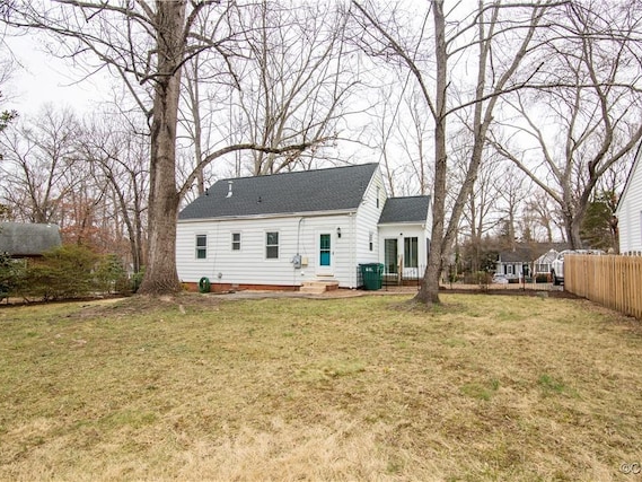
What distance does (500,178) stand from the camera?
101ft

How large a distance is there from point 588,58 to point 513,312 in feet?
22.2

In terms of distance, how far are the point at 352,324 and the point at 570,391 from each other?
3959mm

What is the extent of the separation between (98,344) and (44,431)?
2.95 meters

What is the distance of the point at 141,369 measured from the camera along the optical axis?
174 inches

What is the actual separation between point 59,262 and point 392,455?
13924mm

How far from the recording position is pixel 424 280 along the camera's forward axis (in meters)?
9.01

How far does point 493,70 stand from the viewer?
32.1 feet

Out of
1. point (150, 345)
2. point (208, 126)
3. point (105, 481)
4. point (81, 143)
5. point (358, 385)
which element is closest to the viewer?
point (105, 481)

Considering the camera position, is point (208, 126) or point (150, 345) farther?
point (208, 126)

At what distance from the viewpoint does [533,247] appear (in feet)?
113

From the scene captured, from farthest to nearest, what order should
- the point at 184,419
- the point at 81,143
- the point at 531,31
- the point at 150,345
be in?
1. the point at 81,143
2. the point at 531,31
3. the point at 150,345
4. the point at 184,419

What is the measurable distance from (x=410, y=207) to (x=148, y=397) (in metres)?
15.7

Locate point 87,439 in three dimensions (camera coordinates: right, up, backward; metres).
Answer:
(-1.74, -1.48, -2.80)

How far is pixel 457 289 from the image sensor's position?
13.6m

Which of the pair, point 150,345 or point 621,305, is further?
point 621,305

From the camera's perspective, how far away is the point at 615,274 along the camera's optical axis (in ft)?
28.7

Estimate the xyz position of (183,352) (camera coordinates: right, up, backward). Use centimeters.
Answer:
(-190, -154, -514)

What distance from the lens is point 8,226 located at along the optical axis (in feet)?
67.1

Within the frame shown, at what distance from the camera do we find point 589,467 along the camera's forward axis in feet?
7.61

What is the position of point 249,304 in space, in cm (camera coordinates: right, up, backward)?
(-196, -175, -1028)

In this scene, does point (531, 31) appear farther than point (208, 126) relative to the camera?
No

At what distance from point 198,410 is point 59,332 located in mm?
4836
